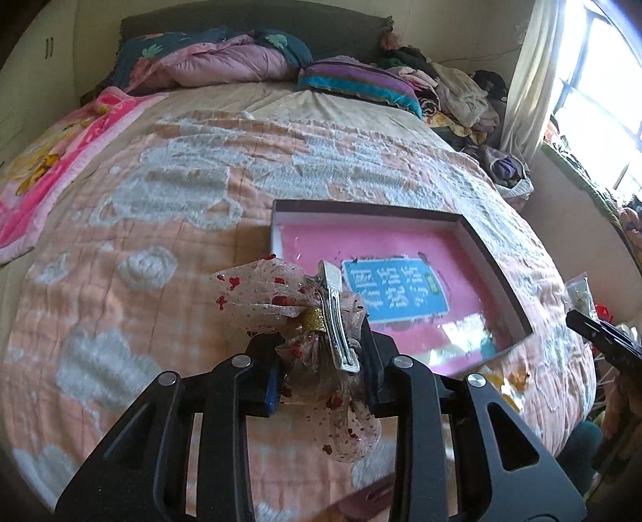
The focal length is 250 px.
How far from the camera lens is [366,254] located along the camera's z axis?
304mm

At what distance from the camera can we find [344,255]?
0.30 m

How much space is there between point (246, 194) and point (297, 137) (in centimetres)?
24.7

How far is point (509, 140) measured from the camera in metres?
1.25

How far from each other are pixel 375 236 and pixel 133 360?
0.32 metres

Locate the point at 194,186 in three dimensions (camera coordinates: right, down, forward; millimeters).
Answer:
(-193, -106, 332)

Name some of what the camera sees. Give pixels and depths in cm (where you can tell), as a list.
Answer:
- shallow box (461, 274): 31.1 cm
- window (594, 100)
- blue label (397, 293): 26.7 cm
- peach-and-white bedspread (161, 193): 31.4 cm
- sheer hair bow (297, 321): 10.5 cm

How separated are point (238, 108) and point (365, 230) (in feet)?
2.02

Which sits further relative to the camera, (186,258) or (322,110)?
(322,110)

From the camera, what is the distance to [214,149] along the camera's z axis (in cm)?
41.2

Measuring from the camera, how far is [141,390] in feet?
0.48

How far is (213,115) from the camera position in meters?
0.53

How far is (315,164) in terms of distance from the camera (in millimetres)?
430

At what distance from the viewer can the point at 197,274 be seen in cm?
24.0

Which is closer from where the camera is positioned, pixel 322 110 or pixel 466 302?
pixel 466 302

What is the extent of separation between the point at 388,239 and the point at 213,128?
0.45 meters

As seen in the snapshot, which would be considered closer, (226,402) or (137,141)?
(226,402)

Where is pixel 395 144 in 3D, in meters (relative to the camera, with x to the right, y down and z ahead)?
(0.206, -0.304, 0.606)
